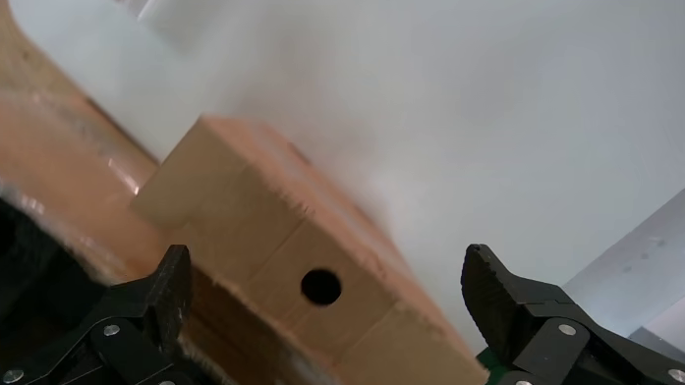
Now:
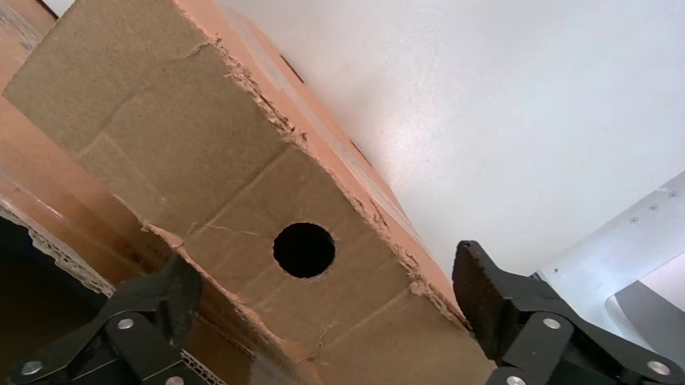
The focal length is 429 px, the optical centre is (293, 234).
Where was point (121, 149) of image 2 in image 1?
[201, 229]
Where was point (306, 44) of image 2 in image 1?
[313, 136]
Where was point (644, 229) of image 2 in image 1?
[639, 276]
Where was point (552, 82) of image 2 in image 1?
[517, 155]
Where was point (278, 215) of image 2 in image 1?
[302, 264]
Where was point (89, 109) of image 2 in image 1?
[183, 205]
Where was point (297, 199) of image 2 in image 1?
[313, 256]
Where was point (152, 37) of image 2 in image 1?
[223, 163]
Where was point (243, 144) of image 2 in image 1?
[278, 223]
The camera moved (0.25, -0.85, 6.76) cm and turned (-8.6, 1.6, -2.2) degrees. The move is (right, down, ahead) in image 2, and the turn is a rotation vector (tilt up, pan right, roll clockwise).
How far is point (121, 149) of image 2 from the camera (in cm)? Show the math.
In image 1: (201, 229)
Lens distortion: small
With the camera's turn undone = (201, 229) rotated by (8.6, -1.6, 2.2) degrees = (189, 160)
Disparity in x = 189 - 121 = 68 px
Pixels from centre = 189 - 293 = -104 px
Depth = (focal length * move right - pixels from centre * move ahead) / disparity = (429 * 0.25 - (-104) * 6.76) / 68 = (107.25 - (-703.04)) / 68 = 810.29 / 68 = 11.9 cm
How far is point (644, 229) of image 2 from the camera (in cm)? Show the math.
In image 1: (639, 276)
Lens distortion: small
With the camera's turn undone = (639, 276) rotated by (8.6, -1.6, 2.2) degrees = (617, 224)
Disparity in x = 617 - 644 = -27 px
Pixels from centre = 617 - 293 = 324 px
Depth = (focal length * move right - pixels from centre * move ahead) / disparity = (429 * 0.25 - 324 * 6.76) / (-27) = (107.25 - 2190.24) / (-27) = -2082.99 / (-27) = 77.1 cm
